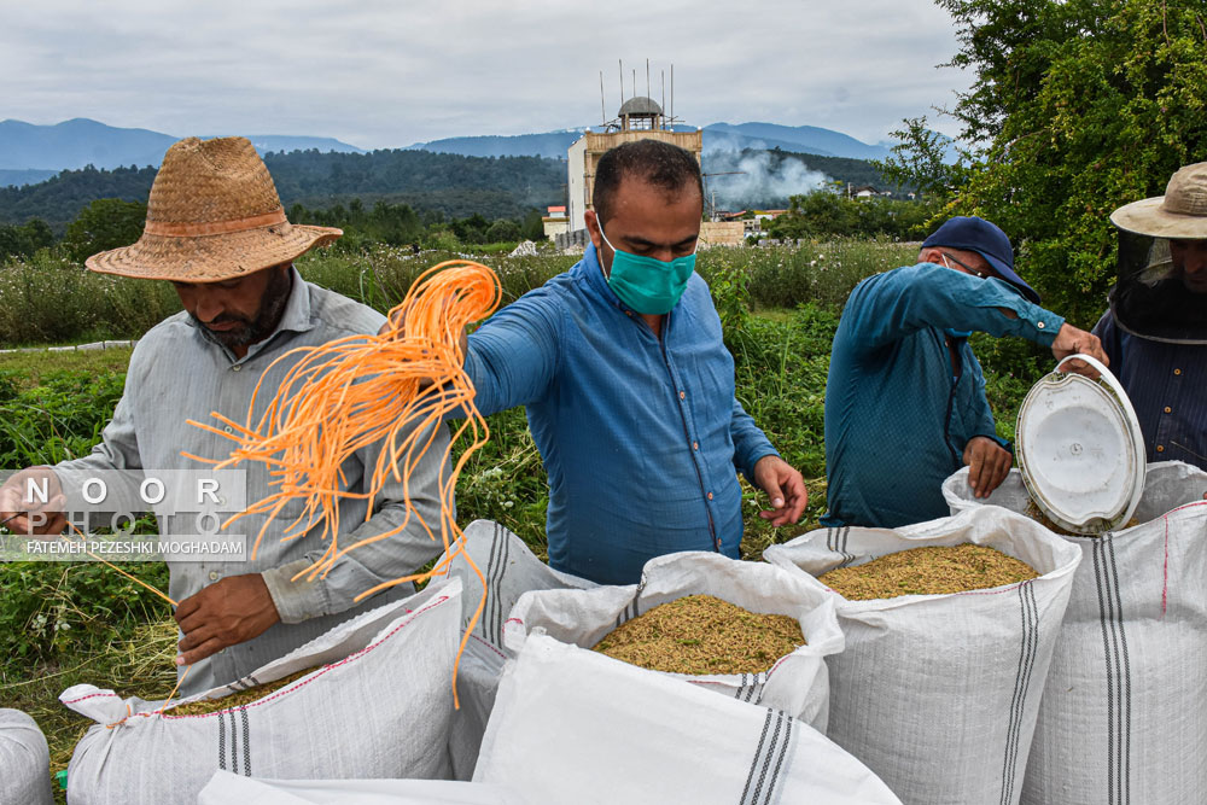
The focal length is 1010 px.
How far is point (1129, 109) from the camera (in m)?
2.53
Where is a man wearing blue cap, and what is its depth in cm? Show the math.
Location: (926, 375)
Edge pixels: (856, 523), (998, 228)
Size in the image = √((998 − 856)² + (523 − 228)²) = 327 px
Physical size ≈ 59.3 cm
Depth = focal length × physical size ÷ size in the image = 1010 × 59.3 ÷ 327 = 183.2 cm
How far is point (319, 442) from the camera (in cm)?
109.7
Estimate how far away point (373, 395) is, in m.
1.11
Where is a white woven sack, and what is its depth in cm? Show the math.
Location: (716, 581)
Edge pixels: (523, 595), (841, 648)
Size in the image = √((841 − 523)² + (648 − 595)²) = 322 px
Physical size ≈ 40.2 cm
Depth = focal length × physical size ÷ size in the image = 1010 × 40.2 ÷ 322 = 126.1 cm
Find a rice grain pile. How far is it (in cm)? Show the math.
Location: (928, 572)
Edge pixels: (817, 579), (1027, 565)
Size in the image = √((1027 − 817)² + (579 − 565)²) = 210 px
Physical size ≈ 28.7 cm
Depth = focal length × physical size ÷ size in the image = 1010 × 28.7 ÷ 210 = 138.0 cm
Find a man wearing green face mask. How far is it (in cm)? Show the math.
Location: (631, 383)
Edge pixels: (610, 151), (639, 575)
Size in the image = √((639 − 610)² + (575 − 151)²) = 425 px
Physical size ≈ 65.4 cm
Depth = focal length × physical size ÷ size in the image = 1010 × 65.4 ÷ 425 = 155.4 cm
